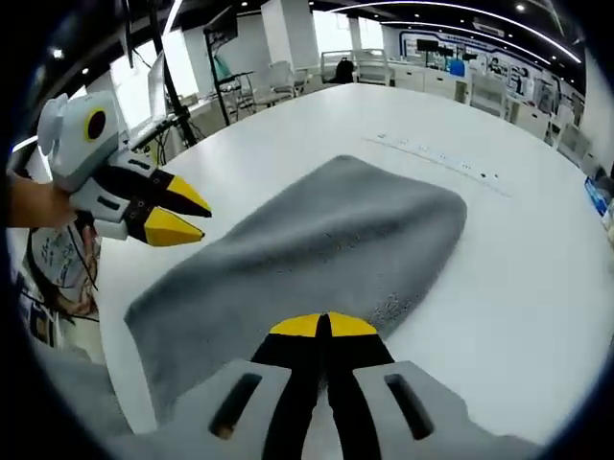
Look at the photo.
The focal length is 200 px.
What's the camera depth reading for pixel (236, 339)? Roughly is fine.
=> 133 millimeters
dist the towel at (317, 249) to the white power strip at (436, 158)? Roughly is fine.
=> 259 millimeters
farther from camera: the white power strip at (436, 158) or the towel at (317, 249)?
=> the white power strip
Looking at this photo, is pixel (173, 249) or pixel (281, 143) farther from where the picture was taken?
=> pixel (281, 143)
